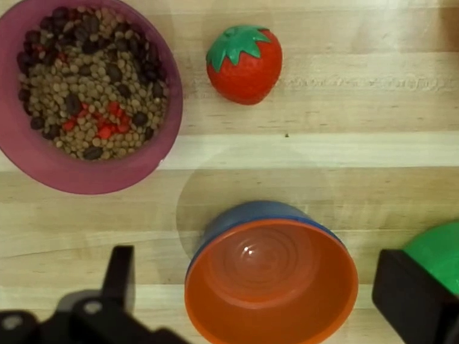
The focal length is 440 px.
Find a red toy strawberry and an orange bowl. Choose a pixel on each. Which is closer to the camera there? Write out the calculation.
Red toy strawberry: pixel (248, 77), depth ≈ 25.3 cm
Orange bowl: pixel (271, 327), depth ≈ 34.5 cm
Depths: 25.3 < 34.5
Closer to the camera: red toy strawberry
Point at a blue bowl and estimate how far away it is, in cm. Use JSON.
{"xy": [251, 210], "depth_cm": 31.0}
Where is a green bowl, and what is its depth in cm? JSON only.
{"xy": [457, 249], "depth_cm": 30.9}
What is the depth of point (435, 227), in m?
0.34
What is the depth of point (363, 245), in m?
0.35
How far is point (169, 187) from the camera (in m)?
0.33
